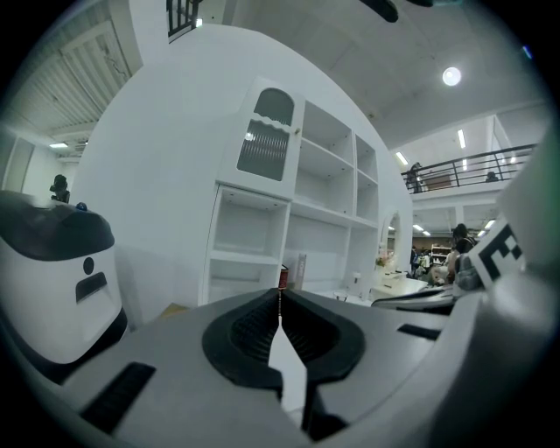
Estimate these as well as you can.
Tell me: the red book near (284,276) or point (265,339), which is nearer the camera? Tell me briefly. Should be point (265,339).
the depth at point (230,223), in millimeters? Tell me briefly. Roughly 683 millimeters from the viewpoint.
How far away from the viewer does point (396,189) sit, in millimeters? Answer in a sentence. I'd estimate 1498 millimeters.
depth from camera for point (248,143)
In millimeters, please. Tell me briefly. 470 millimeters.
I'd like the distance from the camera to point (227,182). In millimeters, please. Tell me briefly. Approximately 435 millimeters.
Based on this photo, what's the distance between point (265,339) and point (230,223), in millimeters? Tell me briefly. Estimated: 659 millimeters.
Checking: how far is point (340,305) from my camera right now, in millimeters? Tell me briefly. Approximately 73 millimeters.
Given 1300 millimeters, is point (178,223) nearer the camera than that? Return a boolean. True
